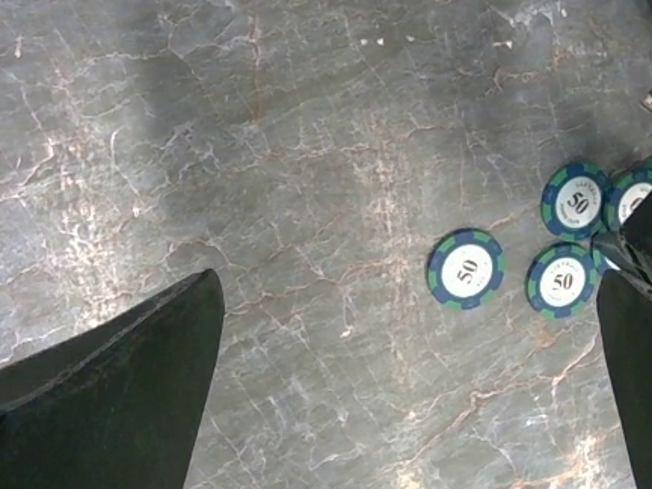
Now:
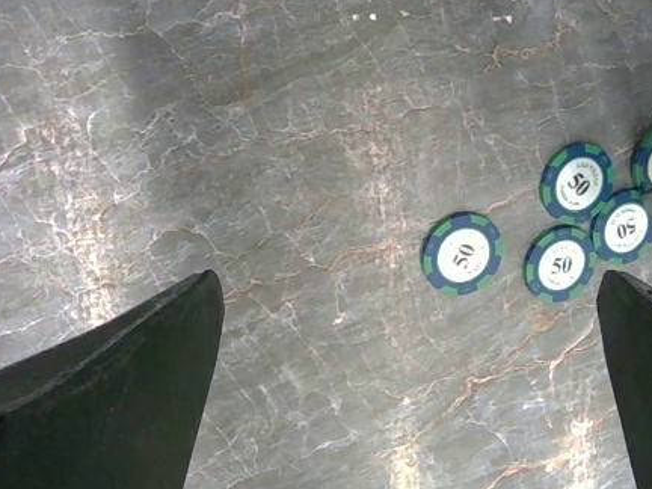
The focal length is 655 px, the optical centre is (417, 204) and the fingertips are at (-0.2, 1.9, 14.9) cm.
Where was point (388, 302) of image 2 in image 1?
[394, 316]
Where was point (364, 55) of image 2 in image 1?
[372, 77]
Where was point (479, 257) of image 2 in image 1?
[482, 272]
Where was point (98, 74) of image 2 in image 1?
[122, 93]
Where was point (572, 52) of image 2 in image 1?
[570, 76]
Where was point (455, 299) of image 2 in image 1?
[458, 314]
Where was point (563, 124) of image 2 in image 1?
[562, 144]
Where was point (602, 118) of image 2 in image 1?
[600, 139]
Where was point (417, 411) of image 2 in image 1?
[422, 425]
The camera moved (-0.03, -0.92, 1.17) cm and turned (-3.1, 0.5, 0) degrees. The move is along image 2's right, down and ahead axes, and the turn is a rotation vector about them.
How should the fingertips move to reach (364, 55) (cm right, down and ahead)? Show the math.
In image 1: (372, 77)
Lens distortion: small
With the camera's turn undone = (372, 77) rotated by (3.1, -0.5, 0) degrees = (366, 40)
Shift in y = 40 - 55 = -15 px
Pixels from centre = 40 - 204 = -164 px
Depth = (focal length · move down - pixels from centre · move ahead) / shift = (655 · (-0.92) - (-164) · 1.17) / (-15) = (-602.6 - (-191.88)) / (-15) = -410.72 / (-15) = 27.4 cm
Right of the camera = (x - centre x) · depth / focal length = (364 - 417) · 27.4 / 655 = -2.2 cm
Down from the camera = (y - centre y) · depth / focal length = (55 - 204) · 27.4 / 655 = -6.2 cm
From the fingertips = (right, down, depth) - fingertips = (-2.2, -6.2, 27.4) - (-0.2, 1.9, 14.9) = (-2.0, -8.1, 12.5) cm
If I closed now, would that point be between the fingertips? no
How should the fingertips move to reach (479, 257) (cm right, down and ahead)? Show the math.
In image 1: (482, 272)
Lens distortion: small
With the camera's turn undone = (482, 272) rotated by (3.1, -0.5, 0) degrees = (476, 236)
Shift in y = 236 - 257 = -21 px
Pixels from centre = 236 - 204 = 32 px
Depth = (focal length · move down - pixels from centre · move ahead) / shift = (655 · (-0.92) - 32 · 1.17) / (-21) = (-602.6 - 37.44) / (-21) = -640.04 / (-21) = 30.5 cm
Right of the camera = (x - centre x) · depth / focal length = (479 - 417) · 30.5 / 655 = 2.9 cm
Down from the camera = (y - centre y) · depth / focal length = (257 - 204) · 30.5 / 655 = 2.5 cm
From the fingertips = (right, down, depth) - fingertips = (2.9, 2.5, 30.5) - (-0.2, 1.9, 14.9) = (3.1, 0.6, 15.6) cm
If I closed now, would that point be between the fingertips? no
